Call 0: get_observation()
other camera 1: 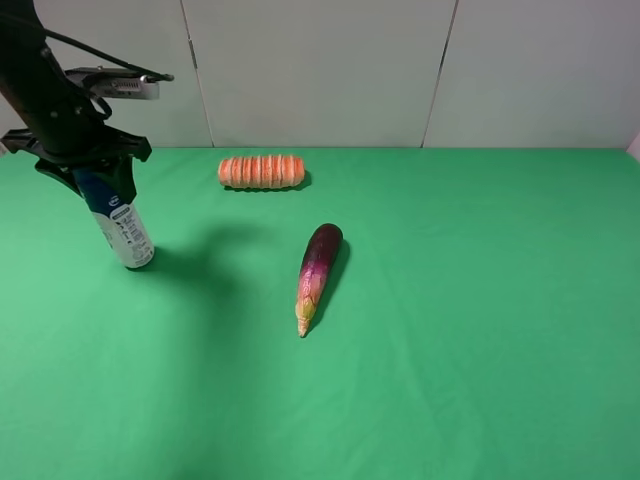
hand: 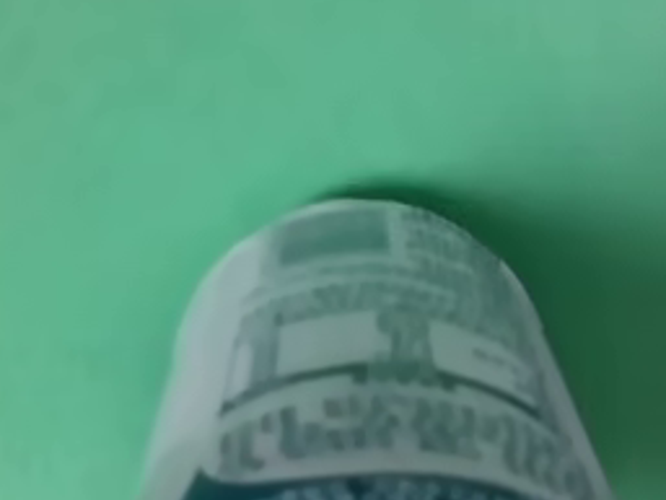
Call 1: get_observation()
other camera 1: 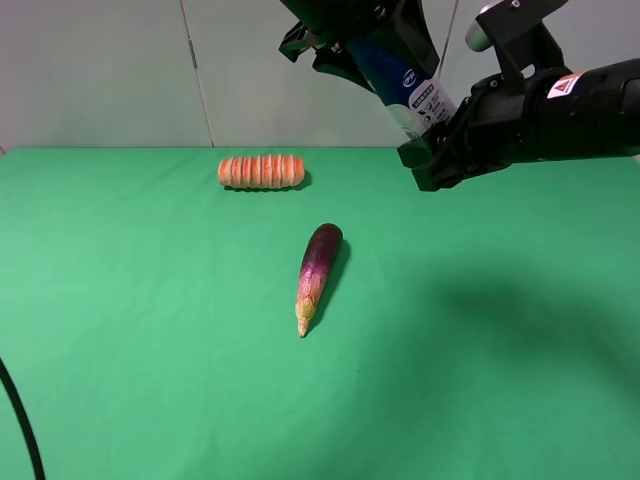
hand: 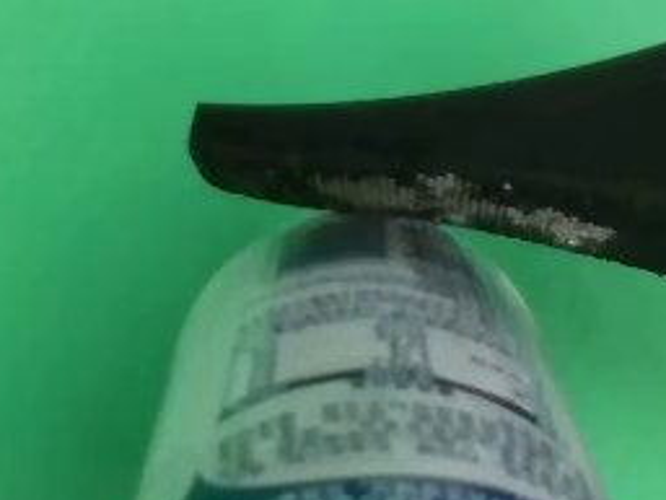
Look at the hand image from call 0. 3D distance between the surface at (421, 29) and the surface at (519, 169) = 2.4 cm
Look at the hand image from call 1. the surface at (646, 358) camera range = 47.7 cm
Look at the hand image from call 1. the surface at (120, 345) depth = 39.0 cm
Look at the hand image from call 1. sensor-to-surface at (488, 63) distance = 46.5 cm
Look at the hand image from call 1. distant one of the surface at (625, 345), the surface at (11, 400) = The surface at (625, 345)
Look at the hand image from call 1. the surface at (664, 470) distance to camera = 47.3 cm
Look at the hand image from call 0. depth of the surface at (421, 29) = 21.8 cm
